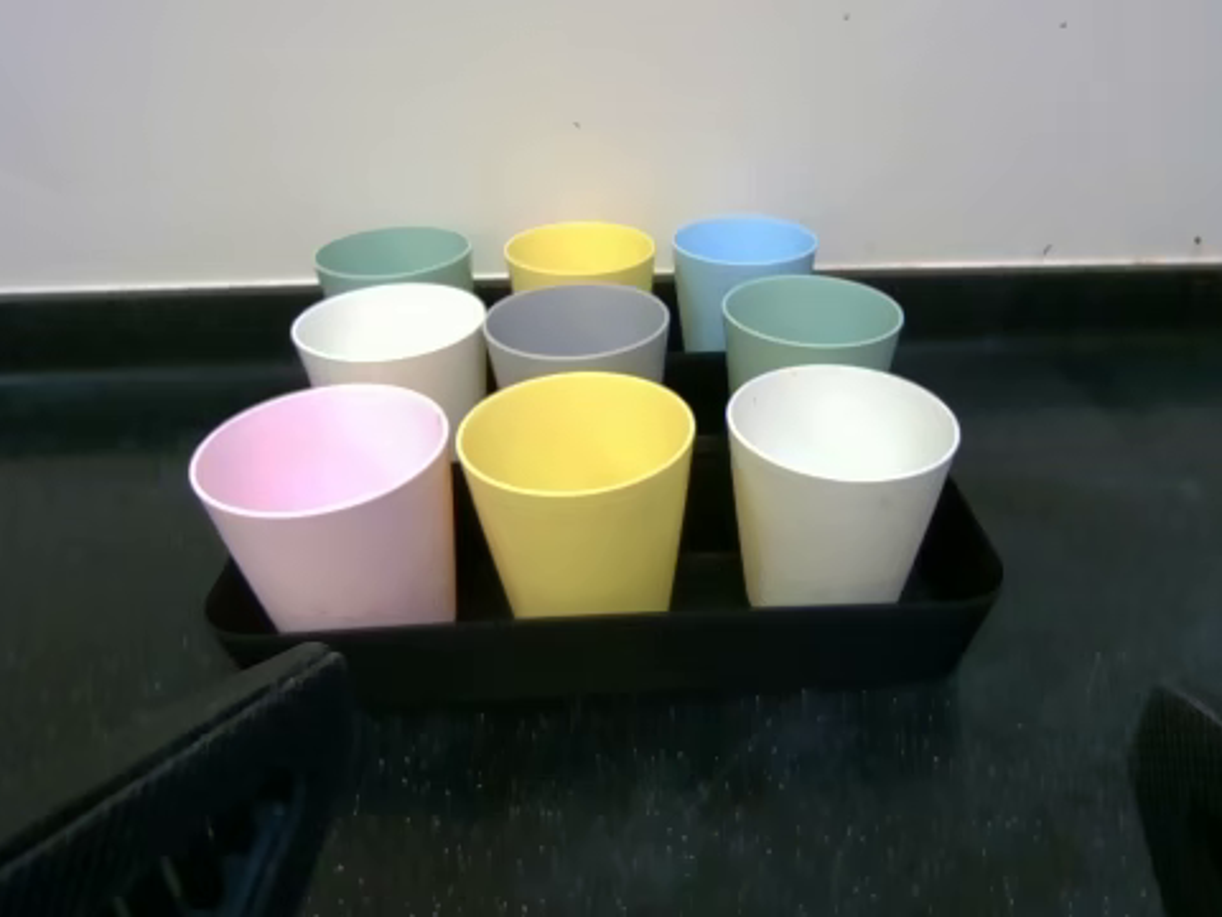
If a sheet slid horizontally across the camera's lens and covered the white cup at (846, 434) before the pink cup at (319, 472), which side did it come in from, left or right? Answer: right
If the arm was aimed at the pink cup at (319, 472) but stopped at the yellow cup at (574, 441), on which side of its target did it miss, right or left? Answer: right
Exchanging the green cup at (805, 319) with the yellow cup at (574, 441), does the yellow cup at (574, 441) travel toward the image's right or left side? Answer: right
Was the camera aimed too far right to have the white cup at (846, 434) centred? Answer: no
